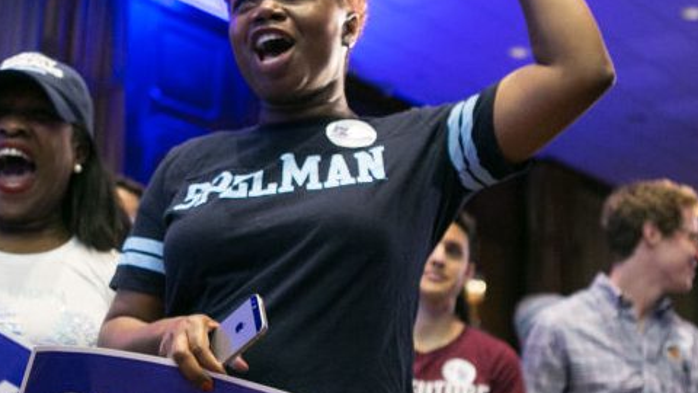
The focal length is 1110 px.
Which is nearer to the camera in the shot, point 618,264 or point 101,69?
point 618,264

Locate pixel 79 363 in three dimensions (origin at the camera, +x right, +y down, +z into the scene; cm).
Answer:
(-30, 18, 120)

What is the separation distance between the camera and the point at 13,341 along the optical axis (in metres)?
1.46

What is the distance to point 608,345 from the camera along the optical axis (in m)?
2.85

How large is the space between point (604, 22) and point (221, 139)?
6.37 metres

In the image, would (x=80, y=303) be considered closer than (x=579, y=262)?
Yes

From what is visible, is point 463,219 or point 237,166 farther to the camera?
point 463,219

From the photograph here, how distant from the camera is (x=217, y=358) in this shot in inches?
45.0

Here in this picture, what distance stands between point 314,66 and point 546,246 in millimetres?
9247

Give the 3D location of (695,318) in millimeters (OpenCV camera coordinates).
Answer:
(3996, 1403, 12826)

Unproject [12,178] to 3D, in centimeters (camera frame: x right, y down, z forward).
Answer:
(-55, -3, 180)

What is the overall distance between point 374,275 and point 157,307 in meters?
0.33

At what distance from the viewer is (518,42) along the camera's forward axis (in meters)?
8.01

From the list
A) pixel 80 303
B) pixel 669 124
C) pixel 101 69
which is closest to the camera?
pixel 80 303

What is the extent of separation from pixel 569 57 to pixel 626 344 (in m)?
1.85

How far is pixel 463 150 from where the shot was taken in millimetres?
1251

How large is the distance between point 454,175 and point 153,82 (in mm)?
6259

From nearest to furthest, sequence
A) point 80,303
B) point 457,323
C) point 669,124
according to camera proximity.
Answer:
point 80,303 → point 457,323 → point 669,124

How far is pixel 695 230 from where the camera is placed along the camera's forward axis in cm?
310

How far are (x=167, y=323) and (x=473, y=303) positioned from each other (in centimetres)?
249

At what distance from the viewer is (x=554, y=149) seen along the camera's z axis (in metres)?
10.3

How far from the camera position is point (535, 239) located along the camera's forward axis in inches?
408

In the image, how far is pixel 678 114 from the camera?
918cm
